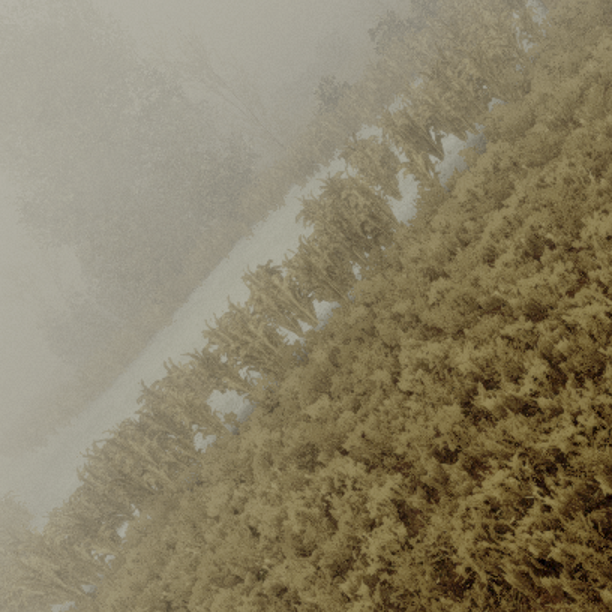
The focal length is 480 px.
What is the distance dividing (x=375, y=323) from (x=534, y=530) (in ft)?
15.6

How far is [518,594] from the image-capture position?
4.66 meters

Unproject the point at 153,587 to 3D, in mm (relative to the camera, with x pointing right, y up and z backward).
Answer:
(-2812, -5202, -9311)

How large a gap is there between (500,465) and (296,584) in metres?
3.12

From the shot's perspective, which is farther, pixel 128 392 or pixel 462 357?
pixel 128 392

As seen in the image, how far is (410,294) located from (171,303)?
74.1 feet

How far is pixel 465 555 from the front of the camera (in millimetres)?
4600

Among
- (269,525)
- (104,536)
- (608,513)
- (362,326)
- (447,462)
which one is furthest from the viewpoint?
(104,536)

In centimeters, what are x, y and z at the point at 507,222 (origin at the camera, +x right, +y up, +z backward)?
(363, 151, -842)

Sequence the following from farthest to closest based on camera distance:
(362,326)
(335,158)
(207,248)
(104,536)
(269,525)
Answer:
(207,248), (335,158), (104,536), (362,326), (269,525)

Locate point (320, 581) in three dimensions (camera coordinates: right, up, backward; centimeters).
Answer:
(18, -336, -605)

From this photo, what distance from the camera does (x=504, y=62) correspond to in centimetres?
1167

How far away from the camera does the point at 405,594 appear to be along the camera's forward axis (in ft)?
18.4

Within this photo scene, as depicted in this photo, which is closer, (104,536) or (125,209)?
(104,536)

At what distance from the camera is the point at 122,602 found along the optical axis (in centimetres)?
1028

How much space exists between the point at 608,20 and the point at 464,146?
4.04 metres

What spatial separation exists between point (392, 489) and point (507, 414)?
1964mm

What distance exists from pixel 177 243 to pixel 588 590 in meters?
32.1

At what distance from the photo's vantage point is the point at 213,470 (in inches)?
404

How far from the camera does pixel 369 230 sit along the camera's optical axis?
38.7ft

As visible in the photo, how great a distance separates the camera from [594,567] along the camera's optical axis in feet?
13.1

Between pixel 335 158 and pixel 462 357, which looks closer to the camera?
pixel 462 357

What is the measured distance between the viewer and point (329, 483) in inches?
302
